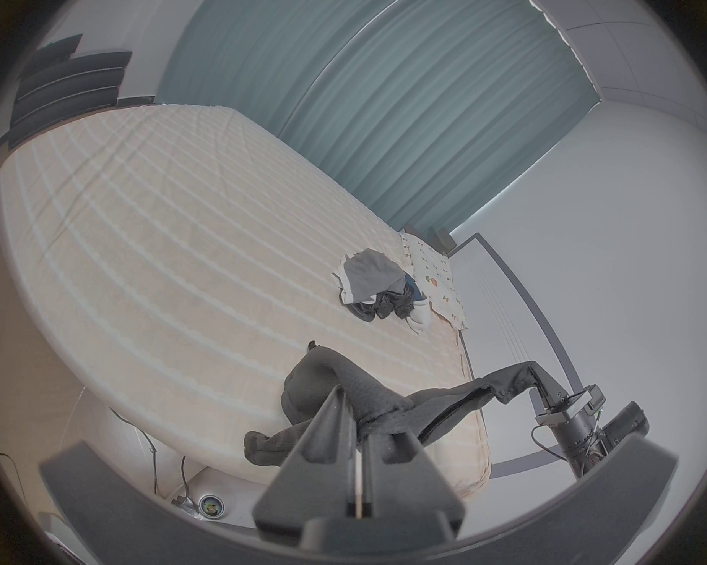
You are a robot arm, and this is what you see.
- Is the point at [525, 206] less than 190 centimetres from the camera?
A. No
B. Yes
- B.
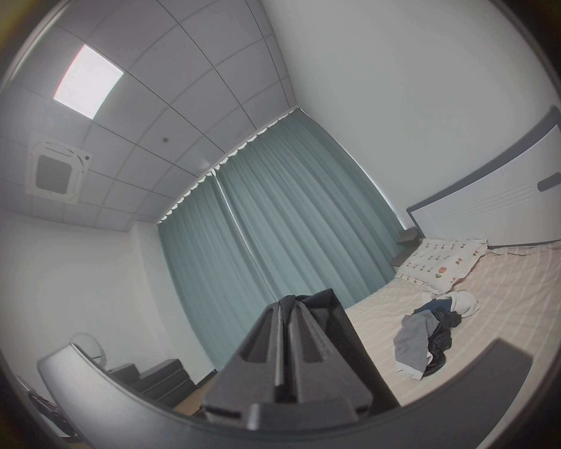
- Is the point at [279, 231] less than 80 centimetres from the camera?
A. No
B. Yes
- A.
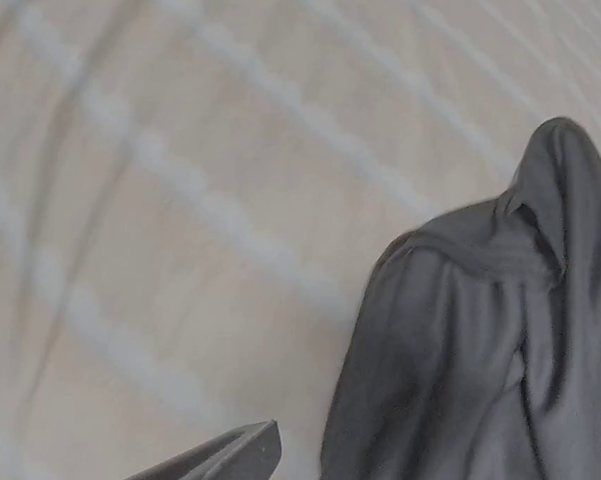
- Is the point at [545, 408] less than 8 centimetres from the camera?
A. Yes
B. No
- B.
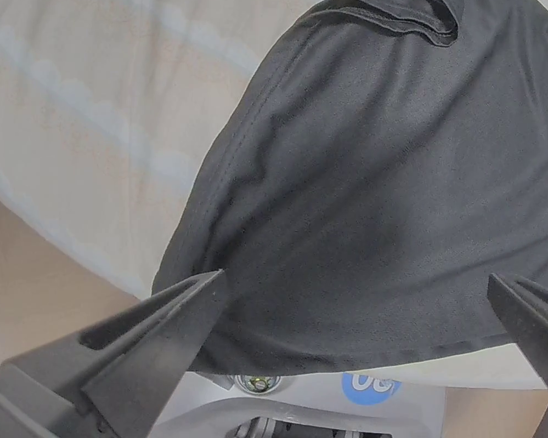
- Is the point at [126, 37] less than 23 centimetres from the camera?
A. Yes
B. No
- A.
